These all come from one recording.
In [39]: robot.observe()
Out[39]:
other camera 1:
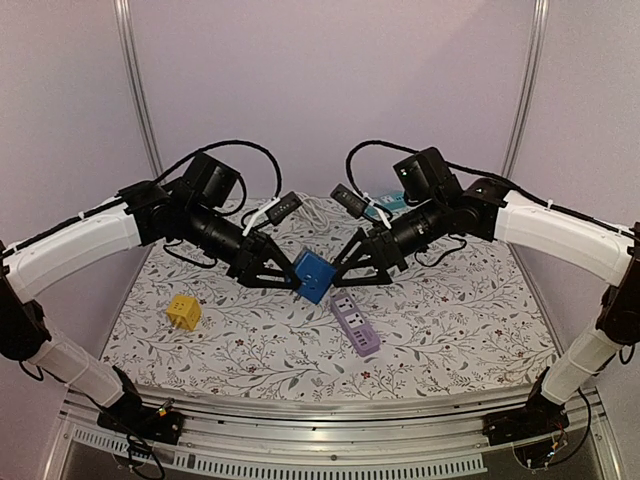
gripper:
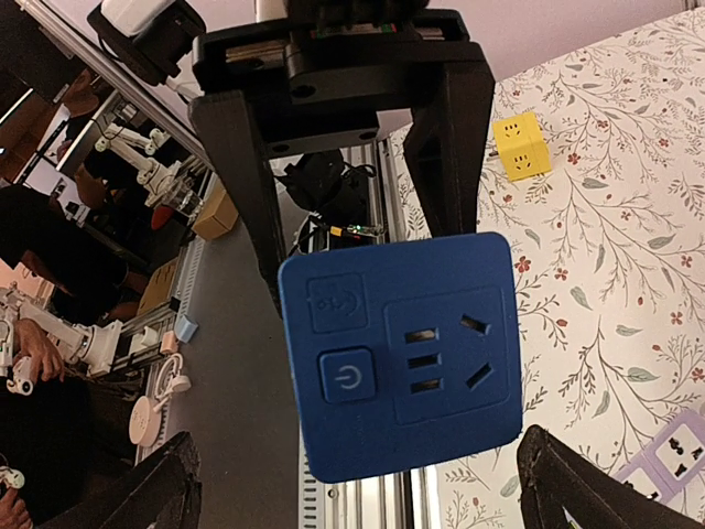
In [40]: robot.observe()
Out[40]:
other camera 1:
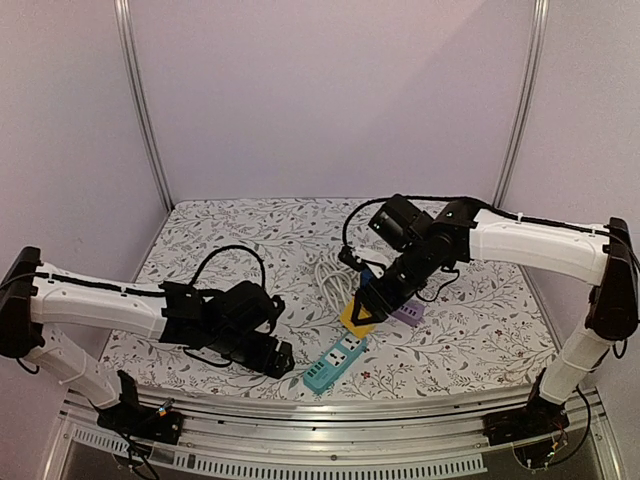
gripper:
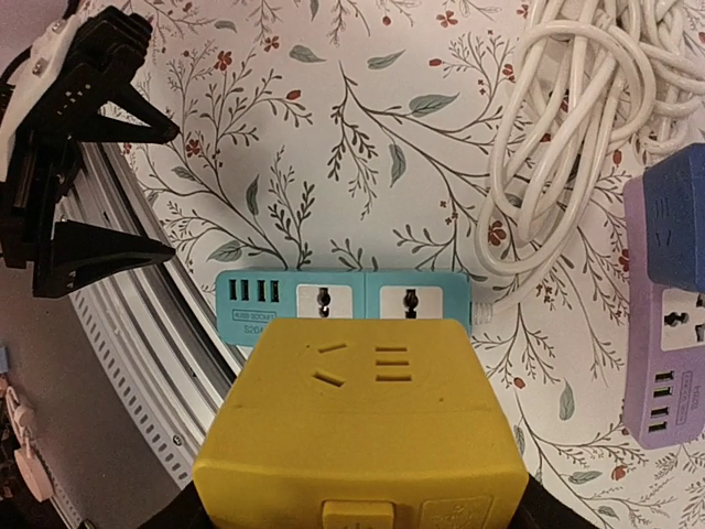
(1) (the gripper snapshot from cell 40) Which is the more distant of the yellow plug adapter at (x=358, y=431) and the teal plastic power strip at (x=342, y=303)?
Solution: The teal plastic power strip
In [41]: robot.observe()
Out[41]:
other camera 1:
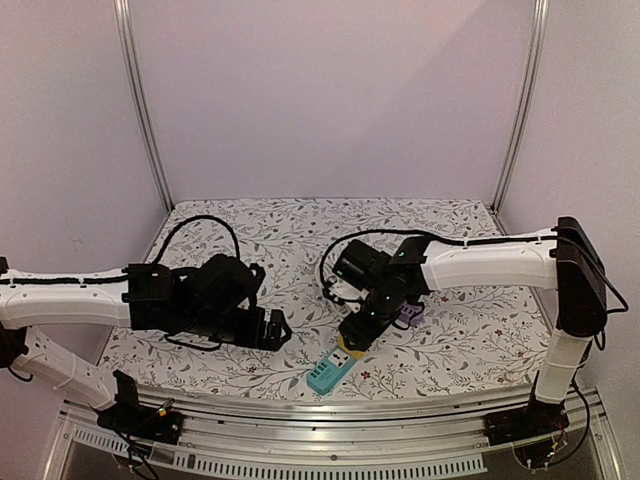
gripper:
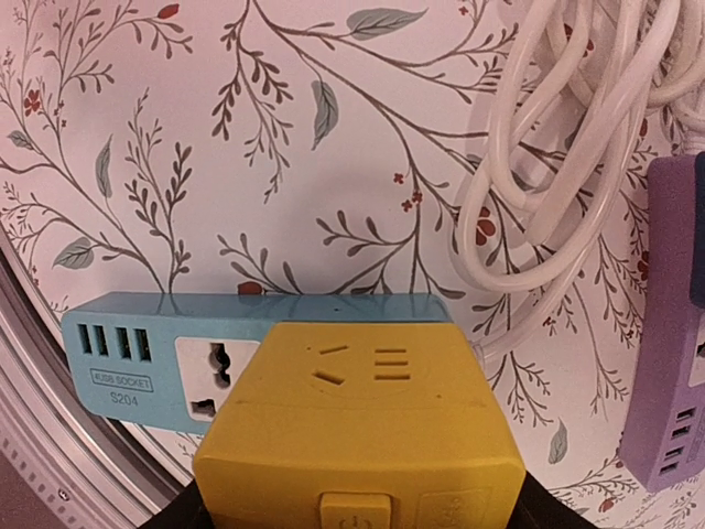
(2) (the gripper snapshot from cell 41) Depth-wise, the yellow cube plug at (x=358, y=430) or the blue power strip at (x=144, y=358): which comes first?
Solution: The yellow cube plug
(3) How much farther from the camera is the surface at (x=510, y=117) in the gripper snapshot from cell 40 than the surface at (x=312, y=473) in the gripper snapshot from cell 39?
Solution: 8.9 centimeters
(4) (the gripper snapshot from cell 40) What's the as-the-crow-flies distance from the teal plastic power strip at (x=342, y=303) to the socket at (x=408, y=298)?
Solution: 3.6 centimeters
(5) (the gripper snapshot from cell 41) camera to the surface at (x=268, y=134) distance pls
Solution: 13.7 centimeters
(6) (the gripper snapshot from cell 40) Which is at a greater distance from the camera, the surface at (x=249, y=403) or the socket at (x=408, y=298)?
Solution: The socket at (x=408, y=298)
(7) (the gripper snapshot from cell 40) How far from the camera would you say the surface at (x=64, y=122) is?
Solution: 11.5 centimeters
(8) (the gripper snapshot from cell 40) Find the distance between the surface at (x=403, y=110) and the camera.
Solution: 22.3 centimeters
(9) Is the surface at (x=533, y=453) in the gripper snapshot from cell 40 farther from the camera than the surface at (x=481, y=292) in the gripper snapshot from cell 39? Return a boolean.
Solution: True
